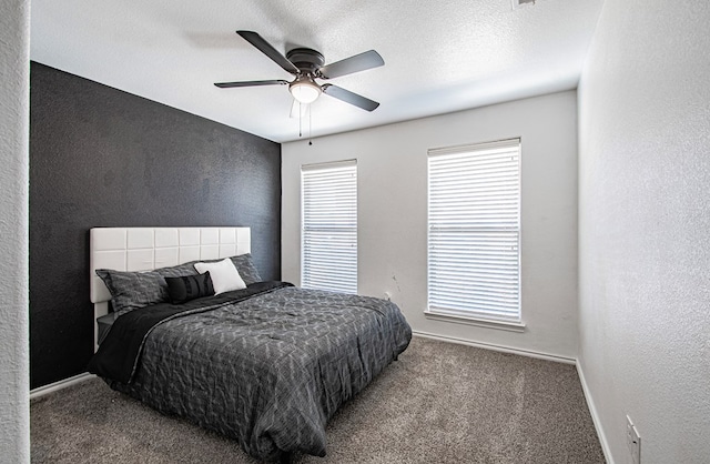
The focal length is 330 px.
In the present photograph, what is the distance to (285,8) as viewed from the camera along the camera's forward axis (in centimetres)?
195

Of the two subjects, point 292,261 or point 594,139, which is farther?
point 292,261

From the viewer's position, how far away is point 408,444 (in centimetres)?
196

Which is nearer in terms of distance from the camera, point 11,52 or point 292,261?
point 11,52

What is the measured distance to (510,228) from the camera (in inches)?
133

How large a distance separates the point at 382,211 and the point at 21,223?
12.0 ft

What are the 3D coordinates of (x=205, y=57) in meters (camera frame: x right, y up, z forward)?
(-1.11, 1.30, 2.47)

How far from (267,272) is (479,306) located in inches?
113

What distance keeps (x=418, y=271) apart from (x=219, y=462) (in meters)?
2.66

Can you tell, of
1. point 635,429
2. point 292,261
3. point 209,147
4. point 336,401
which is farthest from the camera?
point 292,261

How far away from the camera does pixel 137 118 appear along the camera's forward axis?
321 centimetres

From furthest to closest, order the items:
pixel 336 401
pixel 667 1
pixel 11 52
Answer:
pixel 336 401
pixel 667 1
pixel 11 52

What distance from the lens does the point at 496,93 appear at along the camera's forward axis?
124 inches

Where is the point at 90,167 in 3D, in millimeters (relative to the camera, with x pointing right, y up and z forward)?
(-2303, 565, 2885)

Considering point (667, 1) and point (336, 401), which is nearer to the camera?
point (667, 1)

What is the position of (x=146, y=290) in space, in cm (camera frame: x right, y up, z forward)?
(-177, -50, 282)

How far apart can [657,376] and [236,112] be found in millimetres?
3913

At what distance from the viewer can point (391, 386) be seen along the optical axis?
2.64 meters

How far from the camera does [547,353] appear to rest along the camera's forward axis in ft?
10.5

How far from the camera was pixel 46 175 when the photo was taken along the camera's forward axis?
261 cm

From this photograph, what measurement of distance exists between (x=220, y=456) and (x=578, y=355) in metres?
2.98

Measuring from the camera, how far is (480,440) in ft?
6.57

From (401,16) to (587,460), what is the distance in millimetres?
2765
